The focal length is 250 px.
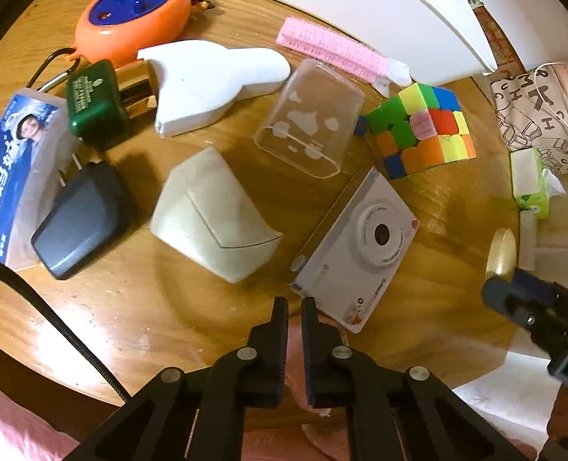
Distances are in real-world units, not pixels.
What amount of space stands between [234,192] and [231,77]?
0.223 ft

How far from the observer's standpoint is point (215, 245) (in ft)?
0.32

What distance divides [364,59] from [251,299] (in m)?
0.18

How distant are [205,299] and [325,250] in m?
0.07

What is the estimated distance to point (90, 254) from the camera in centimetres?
9.4

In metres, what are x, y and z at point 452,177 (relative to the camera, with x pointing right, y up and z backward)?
(0.170, 0.057, -0.205)

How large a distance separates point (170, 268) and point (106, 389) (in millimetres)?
95

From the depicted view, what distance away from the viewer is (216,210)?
3.89 inches

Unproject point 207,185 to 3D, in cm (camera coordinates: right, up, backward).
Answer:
(-3.2, 1.9, -9.9)

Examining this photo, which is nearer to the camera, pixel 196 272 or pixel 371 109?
pixel 196 272

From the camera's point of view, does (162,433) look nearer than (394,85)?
Yes

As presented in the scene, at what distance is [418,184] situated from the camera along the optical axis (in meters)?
0.18

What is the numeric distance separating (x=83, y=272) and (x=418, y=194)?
244 mm

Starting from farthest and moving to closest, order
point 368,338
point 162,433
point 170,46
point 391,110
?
1. point 368,338
2. point 391,110
3. point 170,46
4. point 162,433

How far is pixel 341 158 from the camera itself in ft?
0.48

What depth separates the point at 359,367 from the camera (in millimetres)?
59

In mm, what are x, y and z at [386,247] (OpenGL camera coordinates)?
(60, -10, -135)

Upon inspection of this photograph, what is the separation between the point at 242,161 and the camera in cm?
13.5

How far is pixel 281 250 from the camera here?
0.14m

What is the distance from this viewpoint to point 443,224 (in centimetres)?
19.6

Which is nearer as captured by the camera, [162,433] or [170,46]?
[162,433]

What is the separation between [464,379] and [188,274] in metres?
0.37

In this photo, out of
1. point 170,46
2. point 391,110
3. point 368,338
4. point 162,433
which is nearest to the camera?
point 162,433
